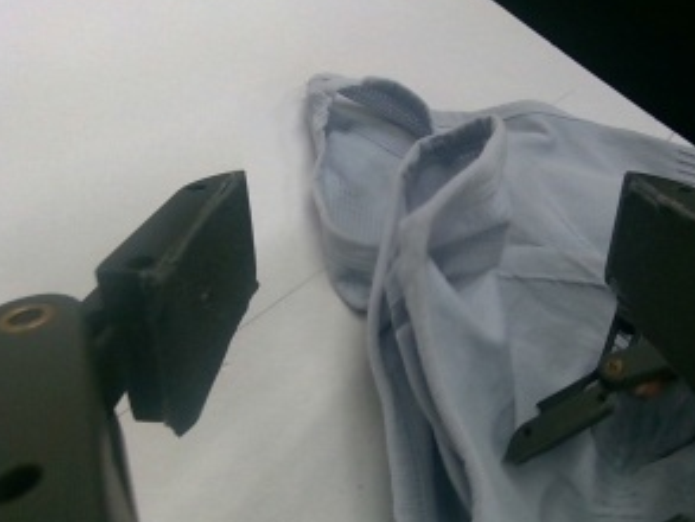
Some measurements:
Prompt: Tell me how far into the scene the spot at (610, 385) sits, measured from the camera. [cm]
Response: 16.6 cm, roughly.

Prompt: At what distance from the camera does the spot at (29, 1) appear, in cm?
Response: Around 29.4 cm.

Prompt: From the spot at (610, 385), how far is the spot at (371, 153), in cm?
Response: Just about 18.8 cm.

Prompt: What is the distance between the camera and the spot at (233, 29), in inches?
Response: Looks like 13.3 in.

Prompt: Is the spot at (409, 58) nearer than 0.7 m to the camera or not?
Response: Yes.

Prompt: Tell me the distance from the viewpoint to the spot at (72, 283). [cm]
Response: Around 20.5 cm.

